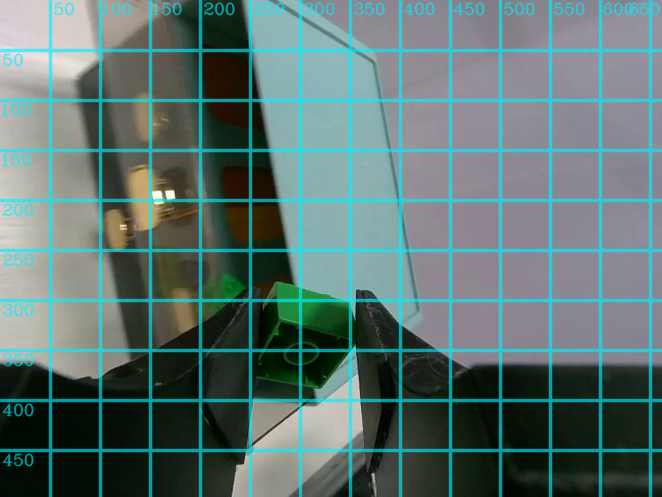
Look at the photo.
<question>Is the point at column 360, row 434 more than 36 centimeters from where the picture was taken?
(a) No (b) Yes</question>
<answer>(b) Yes</answer>
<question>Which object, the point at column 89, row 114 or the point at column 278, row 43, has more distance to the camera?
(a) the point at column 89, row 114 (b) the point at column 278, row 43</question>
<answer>(a) the point at column 89, row 114</answer>
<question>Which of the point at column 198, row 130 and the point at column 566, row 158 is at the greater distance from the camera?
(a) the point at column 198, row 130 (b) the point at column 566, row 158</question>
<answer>(b) the point at column 566, row 158</answer>
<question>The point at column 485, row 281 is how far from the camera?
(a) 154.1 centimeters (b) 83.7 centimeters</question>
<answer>(b) 83.7 centimeters</answer>
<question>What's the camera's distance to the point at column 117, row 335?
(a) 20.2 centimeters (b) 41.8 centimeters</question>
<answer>(b) 41.8 centimeters</answer>
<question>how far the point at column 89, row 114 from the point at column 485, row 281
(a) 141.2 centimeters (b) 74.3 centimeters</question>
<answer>(b) 74.3 centimeters</answer>
